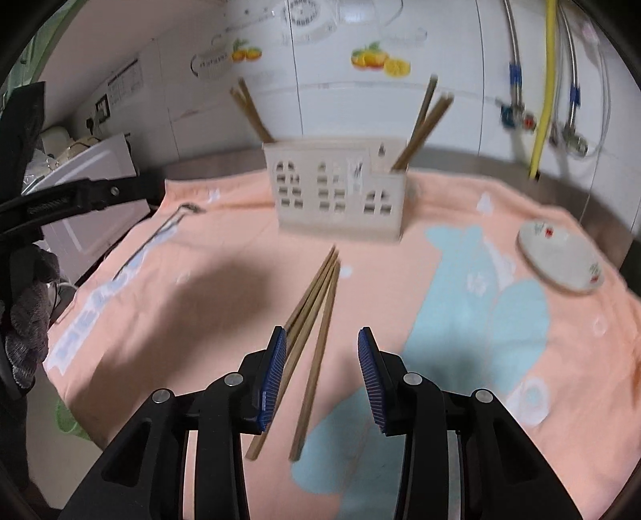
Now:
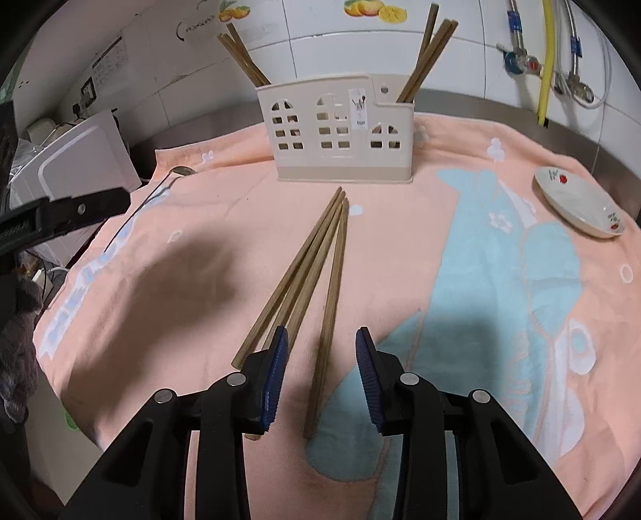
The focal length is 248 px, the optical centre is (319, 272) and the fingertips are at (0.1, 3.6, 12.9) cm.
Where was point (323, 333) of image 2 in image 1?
[310, 382]
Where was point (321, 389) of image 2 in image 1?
[306, 423]
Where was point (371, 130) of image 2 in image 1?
[365, 195]
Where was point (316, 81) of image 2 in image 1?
[318, 149]
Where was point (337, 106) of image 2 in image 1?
[336, 172]
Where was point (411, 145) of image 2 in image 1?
[401, 209]
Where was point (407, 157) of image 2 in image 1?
[397, 220]
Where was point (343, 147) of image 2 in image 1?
[339, 208]
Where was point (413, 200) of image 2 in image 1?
[399, 260]
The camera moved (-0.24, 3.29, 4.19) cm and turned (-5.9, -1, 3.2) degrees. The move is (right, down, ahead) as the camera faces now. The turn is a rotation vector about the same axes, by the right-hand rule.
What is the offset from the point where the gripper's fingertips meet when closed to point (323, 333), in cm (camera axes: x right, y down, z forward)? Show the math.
Match in image 1: (310, 382)
Lens distortion: too large to triangulate
Depth by eye ≈ 16.6 cm
Right of the camera = (x − centre x) × depth / focal length = (323 − 319) × 16.6 / 248 = 0.3 cm
Down from the camera = (y − centre y) × depth / focal length = (333 − 272) × 16.6 / 248 = 4.1 cm
Offset = (right, down, depth) − fingertips = (0.3, 4.1, 16.6) − (0.1, 3.6, 12.9) = (0.2, 0.5, 3.7) cm
Between the fingers? no
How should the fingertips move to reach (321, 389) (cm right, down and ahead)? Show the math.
Match in image 1: (306, 423)
Lens distortion: too large to triangulate
Depth by eye ≈ 13.9 cm
Right of the camera ≈ 0.1 cm
Down from the camera ≈ 7.1 cm
Offset = (right, down, depth) − fingertips = (0.1, 7.1, 13.9) − (0.1, 3.6, 12.9) = (0.0, 3.5, 1.0) cm
Between the fingers? no
